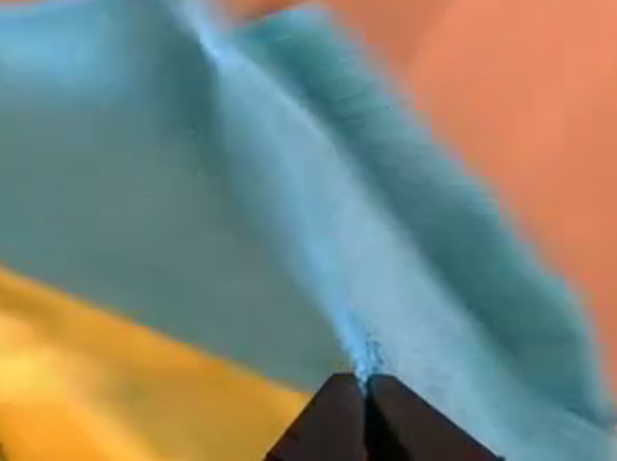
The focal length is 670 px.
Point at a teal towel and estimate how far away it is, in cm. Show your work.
Pixel: (181, 160)
Opposite edges: (145, 323), (277, 16)
Apparent span = sqrt((277 - 145)^2 + (323 - 16)^2) = 334 px
Actual span ≈ 10.9 cm
Distance = focal length * actual span / apparent span = 670 * 10.9 / 334 = 21.9 cm
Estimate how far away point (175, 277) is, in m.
0.23
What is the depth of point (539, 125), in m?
0.24
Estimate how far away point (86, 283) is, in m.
0.22
